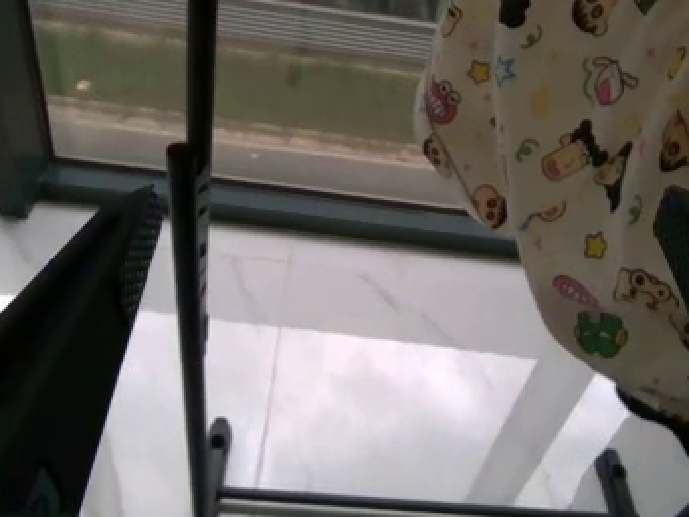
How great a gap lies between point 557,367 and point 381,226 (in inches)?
19.93

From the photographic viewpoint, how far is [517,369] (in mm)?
1343

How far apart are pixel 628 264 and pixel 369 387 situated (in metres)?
0.822

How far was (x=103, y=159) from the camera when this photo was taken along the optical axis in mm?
1589

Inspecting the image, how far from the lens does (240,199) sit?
5.089 feet

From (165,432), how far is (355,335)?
42.2cm

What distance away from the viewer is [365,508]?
3.610 ft

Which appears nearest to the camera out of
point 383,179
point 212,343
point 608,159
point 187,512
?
point 608,159

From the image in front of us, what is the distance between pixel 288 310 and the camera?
4.545 ft

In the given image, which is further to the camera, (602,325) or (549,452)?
(549,452)

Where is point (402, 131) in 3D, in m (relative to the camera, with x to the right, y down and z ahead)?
(0.136, -0.297, 1.500)

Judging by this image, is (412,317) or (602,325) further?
(412,317)

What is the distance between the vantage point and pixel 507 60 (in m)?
0.541

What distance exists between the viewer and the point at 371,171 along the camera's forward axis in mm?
1588

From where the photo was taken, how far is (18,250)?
135.2 cm

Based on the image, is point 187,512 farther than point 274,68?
No

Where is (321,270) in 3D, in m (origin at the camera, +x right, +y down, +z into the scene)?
(-0.052, 0.026, 1.477)

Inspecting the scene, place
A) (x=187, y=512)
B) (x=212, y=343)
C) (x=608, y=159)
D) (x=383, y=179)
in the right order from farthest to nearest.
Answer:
(x=383, y=179) → (x=212, y=343) → (x=187, y=512) → (x=608, y=159)

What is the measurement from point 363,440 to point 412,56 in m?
0.791

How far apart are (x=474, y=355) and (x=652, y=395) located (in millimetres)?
749

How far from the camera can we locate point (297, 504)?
1.093 metres

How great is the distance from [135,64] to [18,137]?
29.2cm

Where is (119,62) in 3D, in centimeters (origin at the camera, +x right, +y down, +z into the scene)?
(-50.1, -43.7, 142.1)
